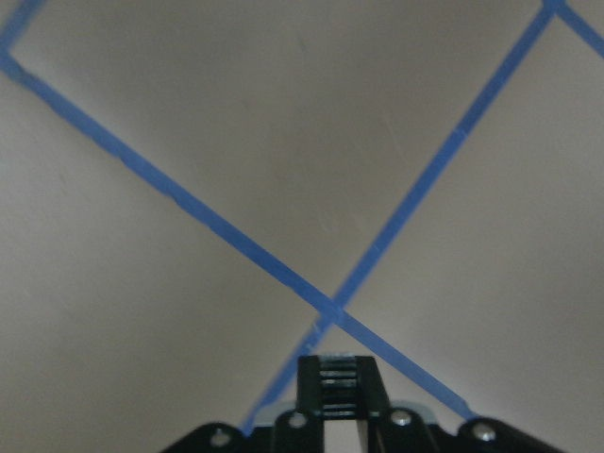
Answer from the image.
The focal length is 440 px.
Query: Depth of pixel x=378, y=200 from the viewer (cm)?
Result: 27.2
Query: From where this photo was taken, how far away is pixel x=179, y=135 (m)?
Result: 0.257
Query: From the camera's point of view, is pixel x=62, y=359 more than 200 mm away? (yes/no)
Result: Yes
